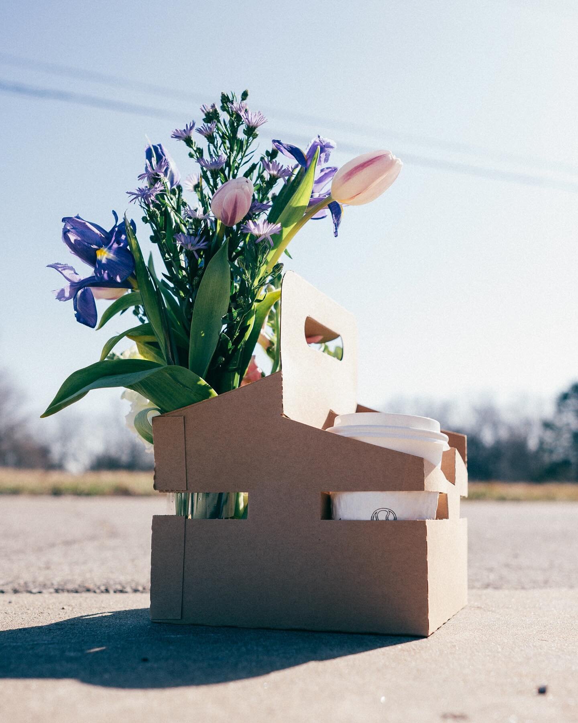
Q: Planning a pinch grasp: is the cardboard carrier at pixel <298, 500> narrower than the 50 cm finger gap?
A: Yes.
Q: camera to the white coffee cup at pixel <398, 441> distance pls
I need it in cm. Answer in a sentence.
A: It's roughly 72.4 cm from the lens.
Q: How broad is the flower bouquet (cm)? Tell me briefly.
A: Close to 26.2 cm.
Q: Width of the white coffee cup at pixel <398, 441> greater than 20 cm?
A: No.
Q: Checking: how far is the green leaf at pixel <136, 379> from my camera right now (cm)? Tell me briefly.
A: 72.2 cm or so.
